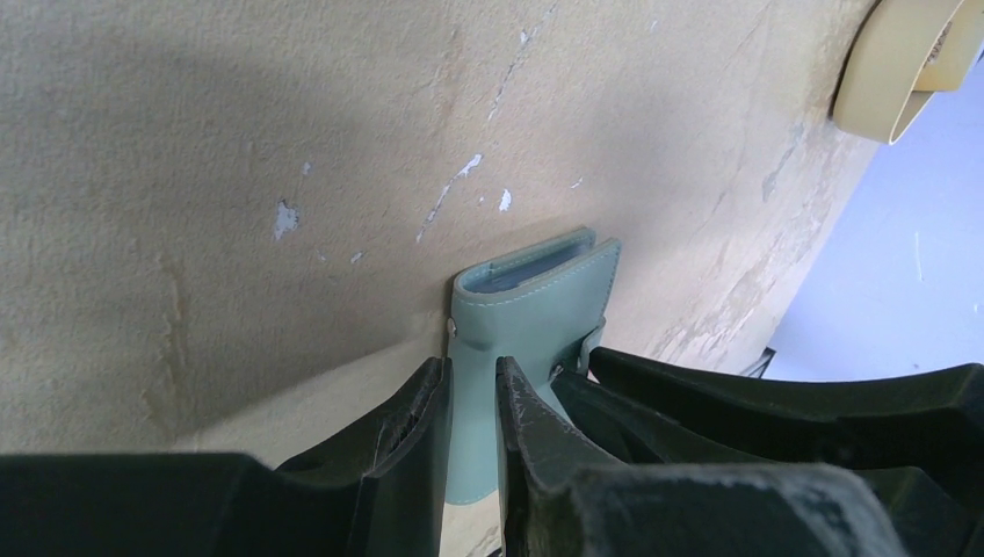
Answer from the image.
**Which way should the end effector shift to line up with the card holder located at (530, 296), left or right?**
Right!

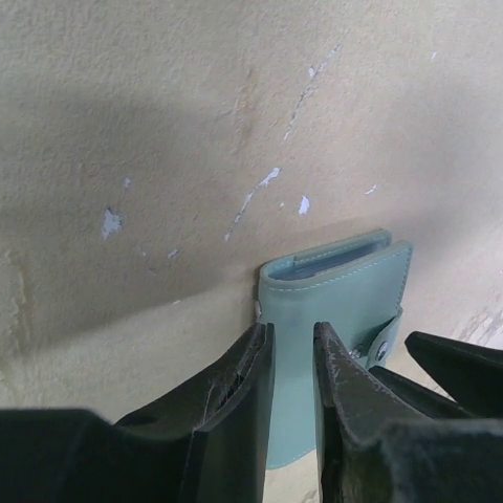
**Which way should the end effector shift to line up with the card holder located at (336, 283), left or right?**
Right!

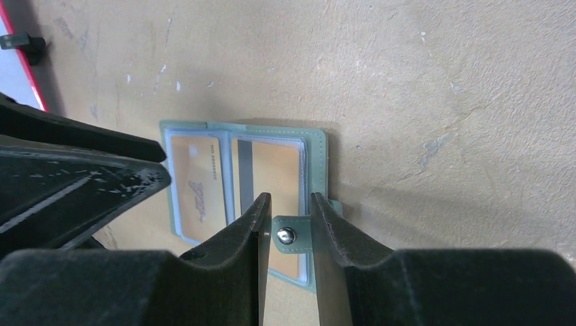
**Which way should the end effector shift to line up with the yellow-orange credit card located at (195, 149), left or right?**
Left!

